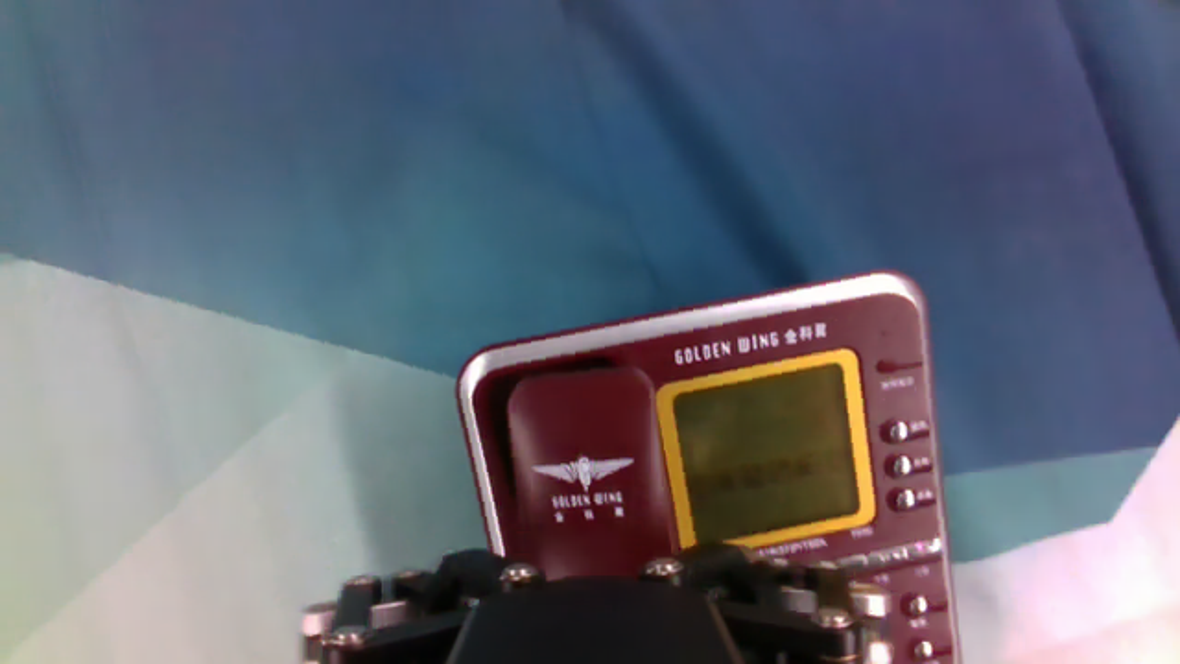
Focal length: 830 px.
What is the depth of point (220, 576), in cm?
33.6
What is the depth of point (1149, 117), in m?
0.372
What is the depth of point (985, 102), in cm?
36.6
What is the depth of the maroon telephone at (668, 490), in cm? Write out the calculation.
Physical size ≈ 15.8 cm
Opposite edges: (482, 508), (937, 465)
Size in pixels = √((937 - 482)² + (508 - 465)²) = 457 px
Distance from the camera = focal length · physical size / size in pixels = 830 · 15.8 / 457 = 28.7 cm
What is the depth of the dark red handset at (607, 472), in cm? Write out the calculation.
Physical size ≈ 4.8 cm
Opposite edges: (514, 480), (661, 468)
Size in pixels = √((661 - 514)² + (480 - 468)²) = 147 px
Distance from the camera = focal length · physical size / size in pixels = 830 · 4.8 / 147 = 27.1 cm
